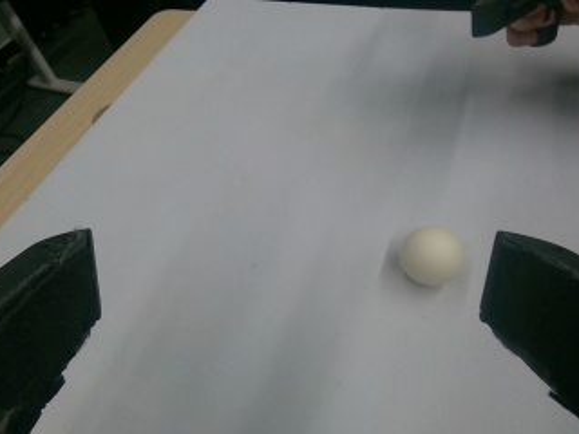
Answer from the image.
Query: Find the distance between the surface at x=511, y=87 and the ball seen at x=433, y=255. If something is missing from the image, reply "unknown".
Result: 24.0 cm
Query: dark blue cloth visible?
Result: No
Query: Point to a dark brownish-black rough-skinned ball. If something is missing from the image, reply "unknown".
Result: unknown
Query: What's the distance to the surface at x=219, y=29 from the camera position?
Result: 53.2 cm
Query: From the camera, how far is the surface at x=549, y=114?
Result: 37.5 cm
